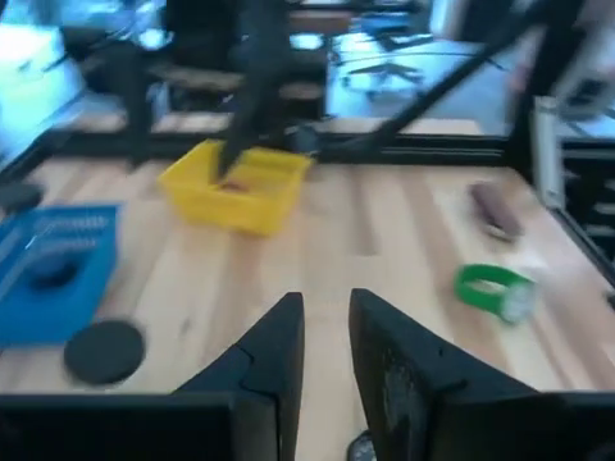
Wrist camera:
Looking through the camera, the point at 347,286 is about 42.1 cm away.
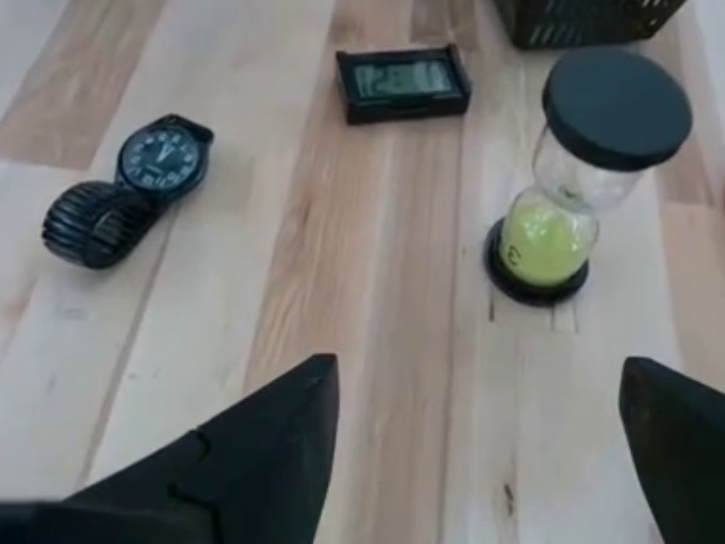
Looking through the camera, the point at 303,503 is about 8.7 cm away.
